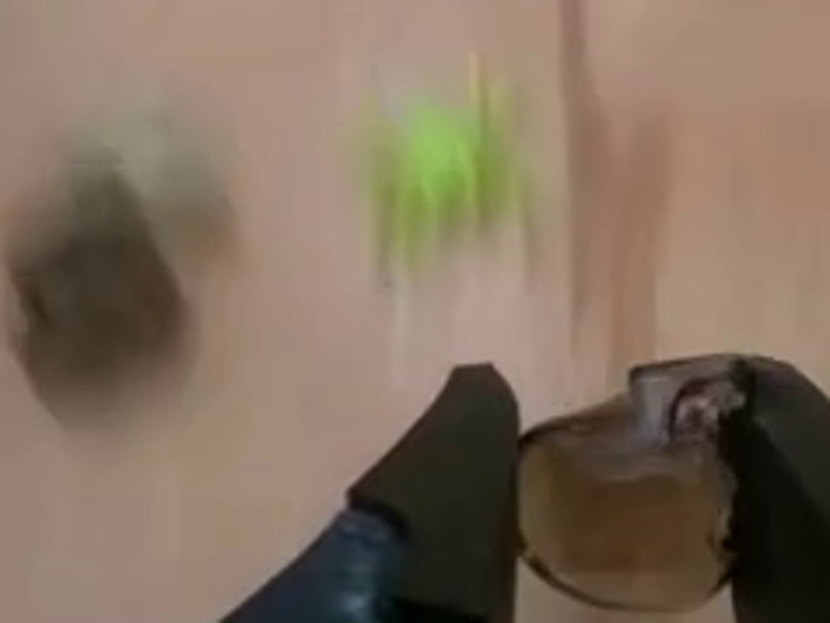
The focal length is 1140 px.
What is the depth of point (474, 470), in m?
0.08
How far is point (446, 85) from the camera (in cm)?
16.3
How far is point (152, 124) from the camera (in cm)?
16.6
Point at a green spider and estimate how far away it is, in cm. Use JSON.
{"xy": [443, 148], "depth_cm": 15.6}
